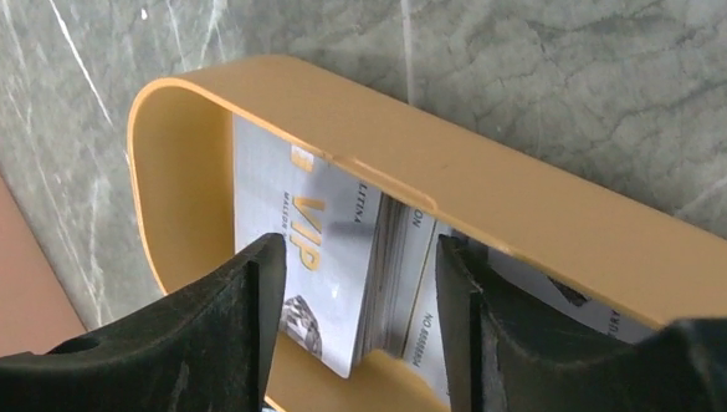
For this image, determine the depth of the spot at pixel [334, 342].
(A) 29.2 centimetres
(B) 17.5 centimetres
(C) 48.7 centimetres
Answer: (B) 17.5 centimetres
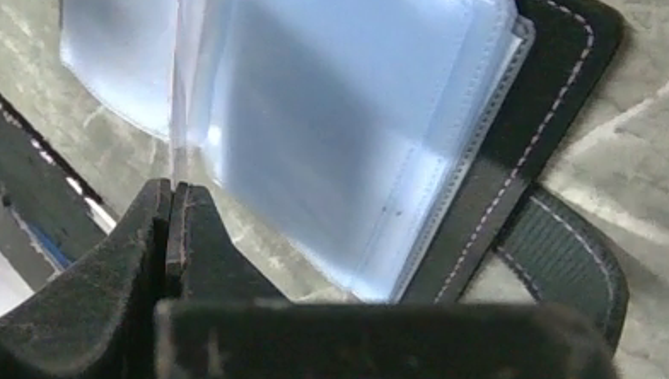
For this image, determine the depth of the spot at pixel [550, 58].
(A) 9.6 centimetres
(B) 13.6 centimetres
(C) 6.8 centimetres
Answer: (B) 13.6 centimetres
